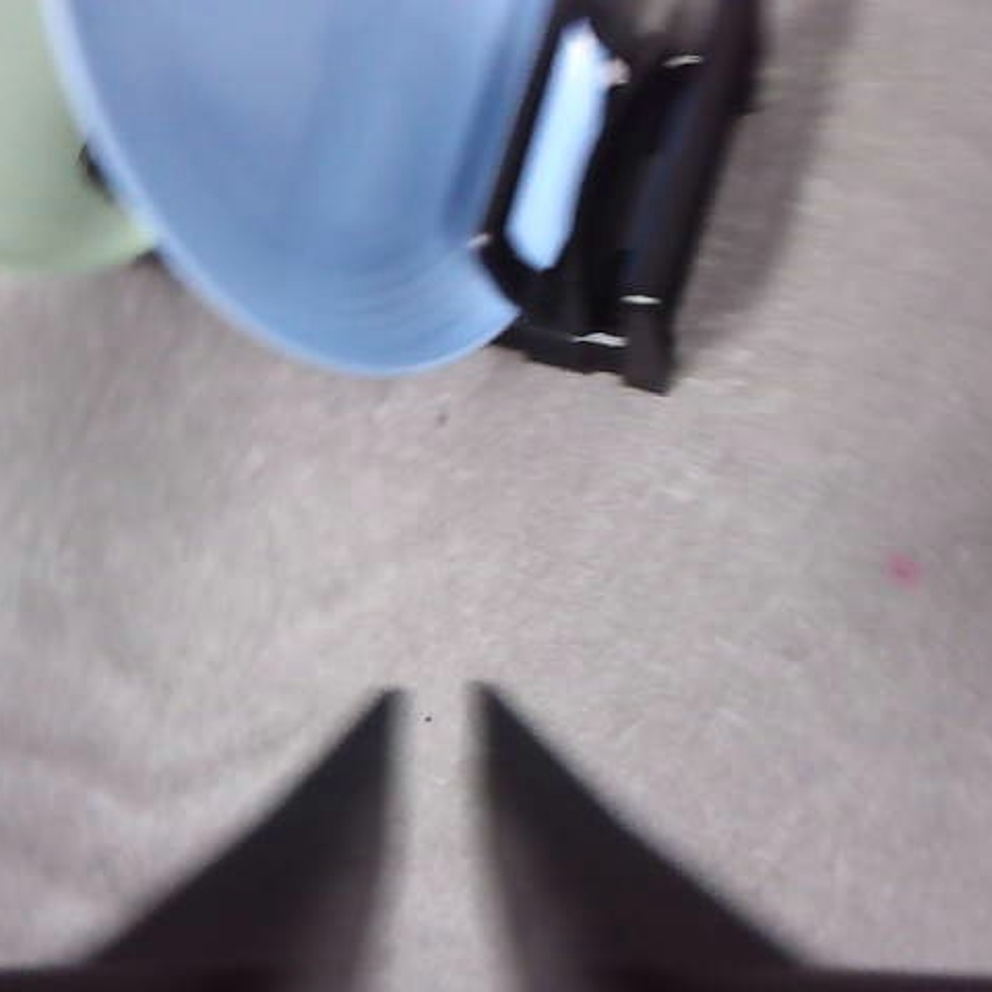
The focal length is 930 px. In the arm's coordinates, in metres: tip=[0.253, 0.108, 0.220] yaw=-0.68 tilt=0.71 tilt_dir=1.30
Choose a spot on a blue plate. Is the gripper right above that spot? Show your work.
Blue plate: pixel (317, 166)
Where the gripper would land: (625, 738)
Error right in the image ≈ -0.072 m
Error up in the image ≈ 0.163 m
Image right, in the arm's axes = (cos(yaw), sin(yaw)) = (cos(-0.68), sin(-0.68)) = (0.778, -0.629)
Image up, in the arm's axes = (-sin(yaw), cos(yaw)) = (0.629, 0.778)
Move = error right * image right + error up * image up = -0.072 * (0.778, -0.629) + 0.163 * (0.629, 0.778) = (0.047, 0.172) m
New position = tip + move = (0.253, 0.108) + (0.047, 0.172) = (0.300, 0.280) m
Distance to move = sqrt(0.047^2 + 0.172^2) = 0.178 m
Lined up (within 0.02 m)? 0.178 >= 0.02, so no
